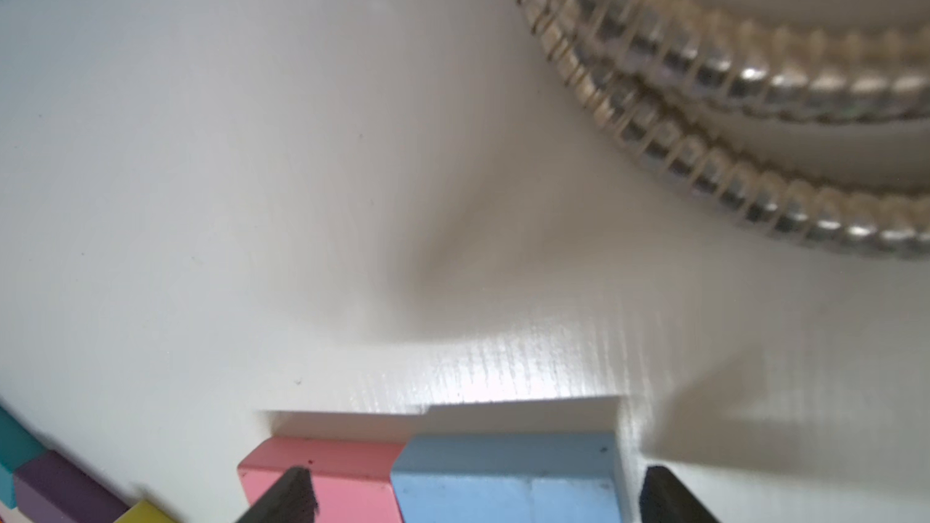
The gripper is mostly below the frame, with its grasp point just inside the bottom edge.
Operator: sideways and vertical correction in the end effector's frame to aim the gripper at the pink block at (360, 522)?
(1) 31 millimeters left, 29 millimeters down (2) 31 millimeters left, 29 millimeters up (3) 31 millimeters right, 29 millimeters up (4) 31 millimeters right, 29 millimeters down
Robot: 1
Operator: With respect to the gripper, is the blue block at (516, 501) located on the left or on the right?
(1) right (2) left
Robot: 1
